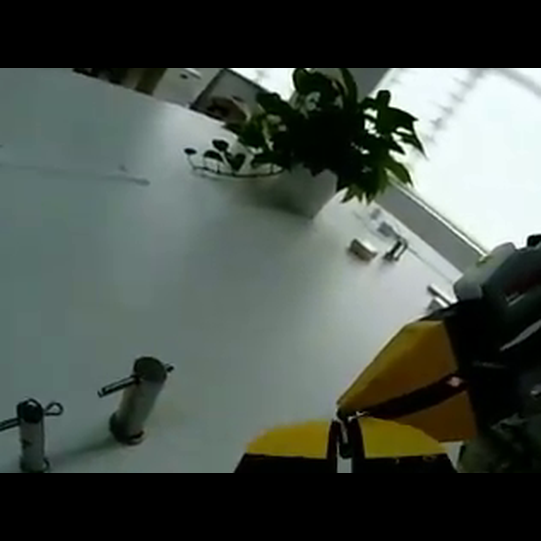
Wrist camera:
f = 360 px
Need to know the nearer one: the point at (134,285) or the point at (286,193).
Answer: the point at (134,285)
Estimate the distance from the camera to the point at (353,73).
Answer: 98.4 inches
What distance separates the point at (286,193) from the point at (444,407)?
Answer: 29.7 inches
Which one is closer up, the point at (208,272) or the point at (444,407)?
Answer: the point at (444,407)
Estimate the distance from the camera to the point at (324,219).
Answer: 37.6 inches
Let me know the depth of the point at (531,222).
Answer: 73.8 inches
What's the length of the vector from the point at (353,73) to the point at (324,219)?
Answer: 84.4 inches
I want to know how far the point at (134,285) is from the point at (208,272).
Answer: 4.4 inches
